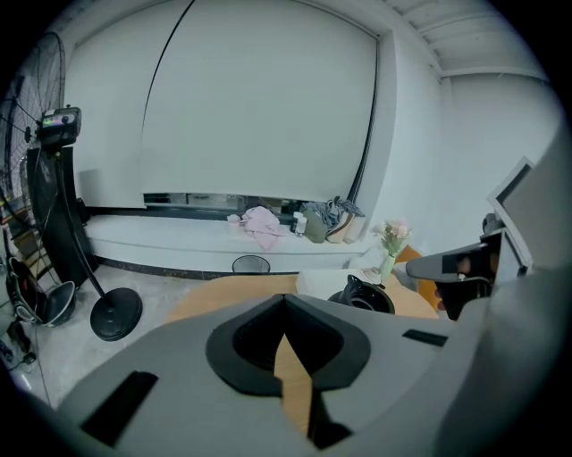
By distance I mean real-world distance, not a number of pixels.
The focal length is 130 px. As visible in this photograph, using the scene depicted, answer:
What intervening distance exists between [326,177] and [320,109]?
475 mm

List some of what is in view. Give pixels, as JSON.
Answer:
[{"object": "teapot", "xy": [363, 295]}]

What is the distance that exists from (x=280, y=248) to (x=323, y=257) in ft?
1.086

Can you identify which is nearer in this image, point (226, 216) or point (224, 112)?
point (224, 112)

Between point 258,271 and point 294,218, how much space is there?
447 mm

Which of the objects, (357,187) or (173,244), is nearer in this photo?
(173,244)

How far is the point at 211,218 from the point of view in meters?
0.926

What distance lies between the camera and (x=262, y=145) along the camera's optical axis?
0.728 metres

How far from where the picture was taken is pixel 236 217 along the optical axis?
2.586ft

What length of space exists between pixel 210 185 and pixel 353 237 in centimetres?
105.4

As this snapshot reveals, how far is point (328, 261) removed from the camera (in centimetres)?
97.6

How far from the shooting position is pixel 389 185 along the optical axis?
82.3cm

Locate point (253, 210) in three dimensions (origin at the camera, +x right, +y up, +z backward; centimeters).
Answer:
(-21.4, 14.1, -91.1)

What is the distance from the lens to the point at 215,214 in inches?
36.79

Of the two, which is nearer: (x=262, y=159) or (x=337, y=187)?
(x=262, y=159)

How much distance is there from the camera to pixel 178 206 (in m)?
0.905

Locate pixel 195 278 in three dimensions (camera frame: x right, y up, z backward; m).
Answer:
(-0.602, -0.322, -0.791)

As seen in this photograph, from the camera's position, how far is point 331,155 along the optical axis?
0.863 m
